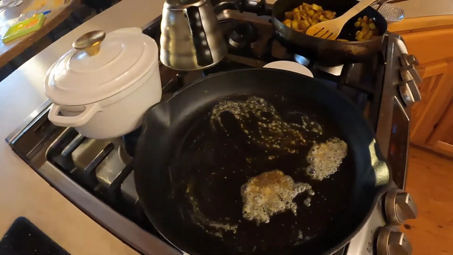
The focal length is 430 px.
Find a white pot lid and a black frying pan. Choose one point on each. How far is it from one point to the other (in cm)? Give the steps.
White pot lid: at (100, 66), depth ≈ 60.5 cm
Black frying pan: at (229, 168), depth ≈ 65.5 cm
Offset across the image ≈ 23.7 cm
Depth offset = 65.5 − 60.5 = 5.0 cm
Total distance = √(offset across the image² + depth offset²) = √(23.7² + 5.0²) = 24.2 cm
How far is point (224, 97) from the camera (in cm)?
75.9
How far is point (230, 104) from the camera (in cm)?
75.0
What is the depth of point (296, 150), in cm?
67.3
